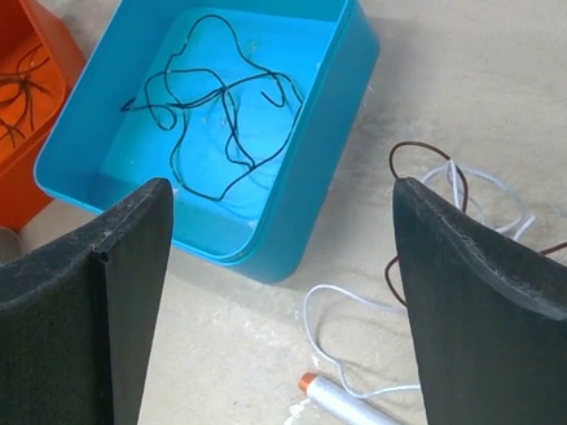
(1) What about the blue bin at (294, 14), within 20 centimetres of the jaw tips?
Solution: No
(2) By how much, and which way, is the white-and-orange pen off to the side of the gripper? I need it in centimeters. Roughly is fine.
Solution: 3 centimetres to the right
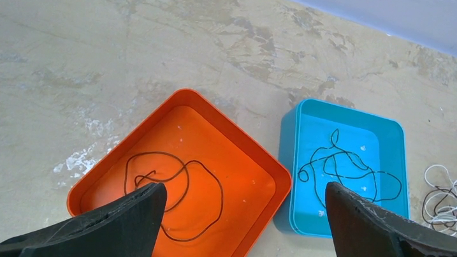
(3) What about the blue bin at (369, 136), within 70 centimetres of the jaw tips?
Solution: Yes
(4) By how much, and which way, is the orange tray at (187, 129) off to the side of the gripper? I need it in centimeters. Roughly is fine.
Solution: 9 centimetres to the left
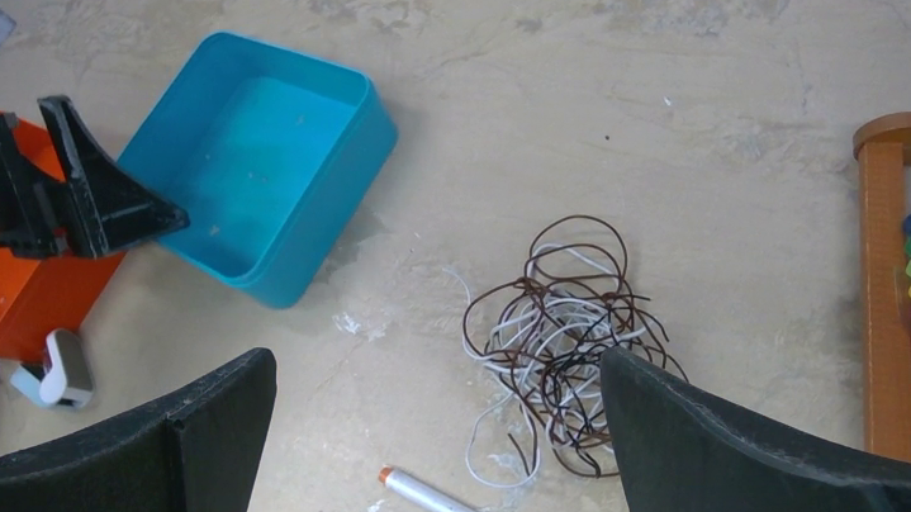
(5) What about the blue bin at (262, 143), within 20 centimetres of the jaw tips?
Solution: No
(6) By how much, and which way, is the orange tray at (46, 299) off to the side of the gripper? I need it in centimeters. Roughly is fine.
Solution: 32 centimetres to the left
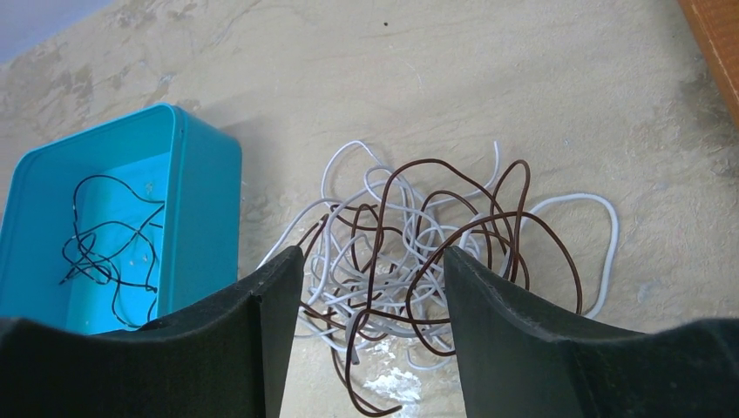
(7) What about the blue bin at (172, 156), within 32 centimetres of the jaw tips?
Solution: Yes
